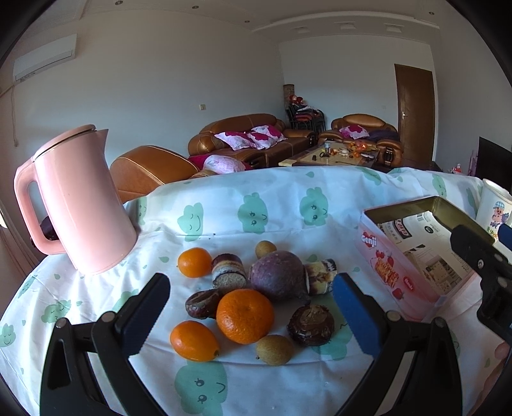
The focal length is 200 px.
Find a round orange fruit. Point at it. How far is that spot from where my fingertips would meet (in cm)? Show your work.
Where the fingertips would meet: pixel (249, 269), depth ≈ 13.1 cm
Round orange fruit: pixel (194, 262), depth ≈ 20.8 cm
Ahead = object depth − fingertip depth = 20.8 − 13.1 = 7.7 cm
Right of the fingertips ≈ -6.1 cm
Down from the fingertips ≈ 1.3 cm
Total distance = √(ahead² + right² + down²) = √(7.7² + (-6.1)² + 1.3²) = 9.9 cm
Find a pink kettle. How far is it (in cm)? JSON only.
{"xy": [95, 230], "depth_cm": 22.2}
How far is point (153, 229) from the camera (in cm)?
30.9
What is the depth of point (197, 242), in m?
0.28
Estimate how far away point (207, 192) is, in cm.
30.6
